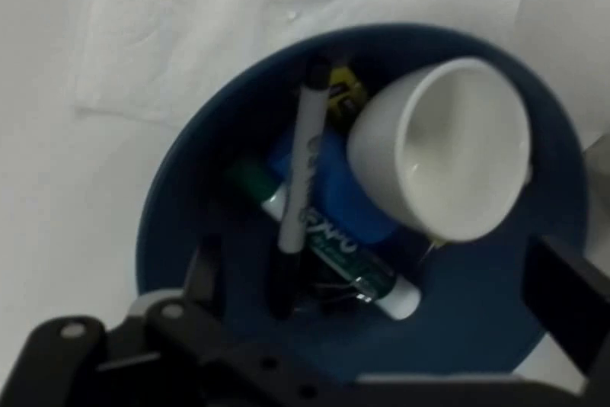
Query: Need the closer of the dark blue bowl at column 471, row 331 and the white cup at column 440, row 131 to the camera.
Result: The white cup
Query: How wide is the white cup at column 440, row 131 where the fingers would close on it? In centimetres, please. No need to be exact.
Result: ~6 cm
